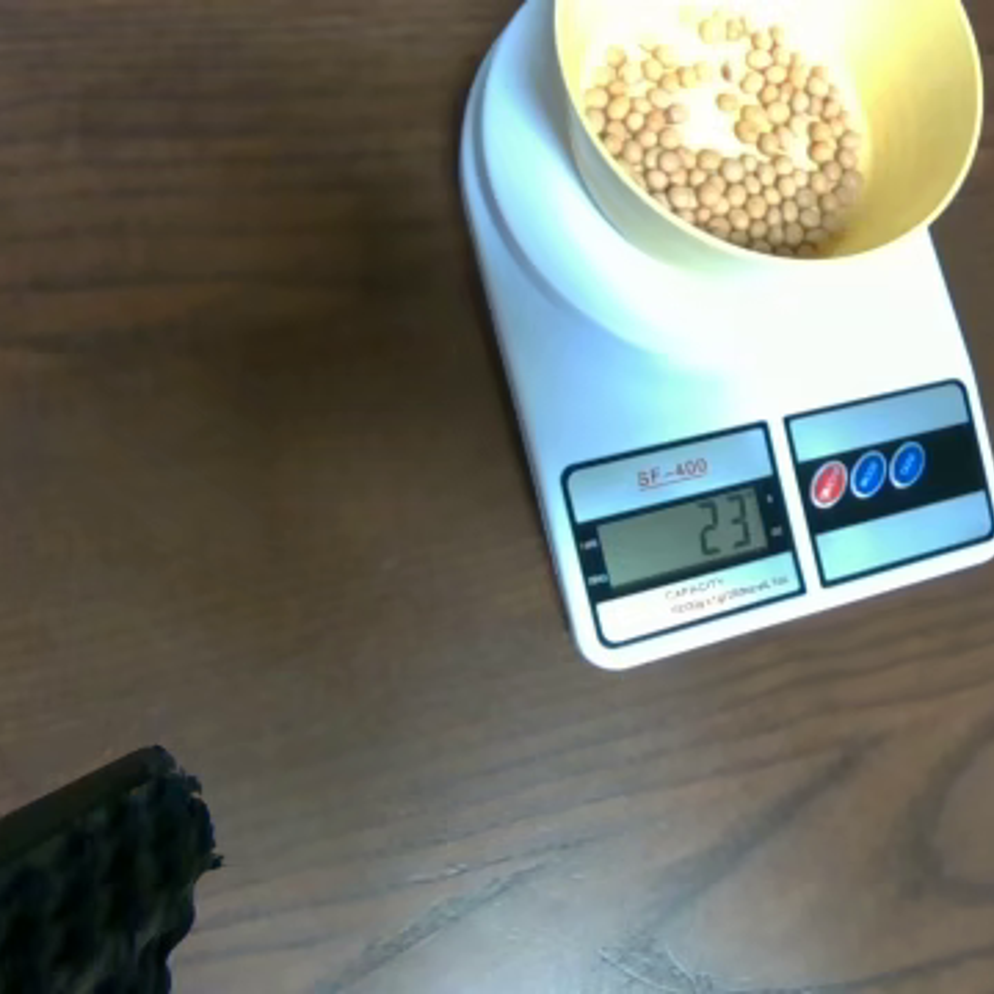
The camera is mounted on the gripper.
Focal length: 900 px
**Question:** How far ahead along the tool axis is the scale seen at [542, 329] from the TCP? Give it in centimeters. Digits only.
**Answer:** 19.2

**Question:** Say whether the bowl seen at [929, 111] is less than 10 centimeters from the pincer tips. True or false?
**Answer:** false

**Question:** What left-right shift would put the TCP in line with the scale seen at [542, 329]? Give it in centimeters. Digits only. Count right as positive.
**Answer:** -2.6

